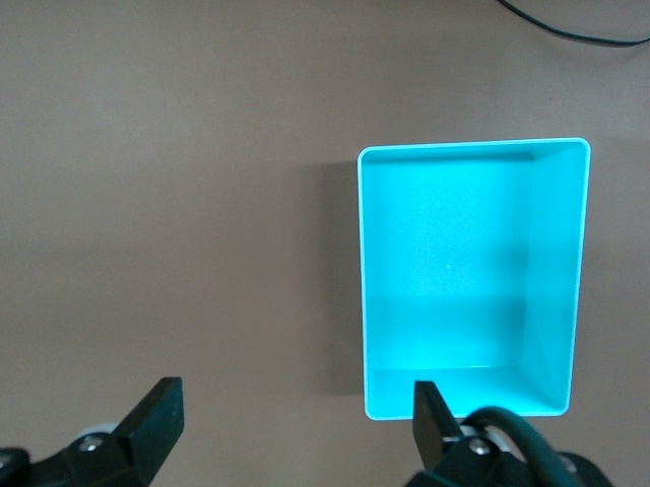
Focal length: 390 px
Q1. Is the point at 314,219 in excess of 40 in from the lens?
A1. nope

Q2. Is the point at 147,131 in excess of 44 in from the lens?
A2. nope

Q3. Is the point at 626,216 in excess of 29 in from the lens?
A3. nope

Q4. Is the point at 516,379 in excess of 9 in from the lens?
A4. yep

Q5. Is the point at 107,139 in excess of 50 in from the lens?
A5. nope

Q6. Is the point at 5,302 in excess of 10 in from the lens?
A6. yep

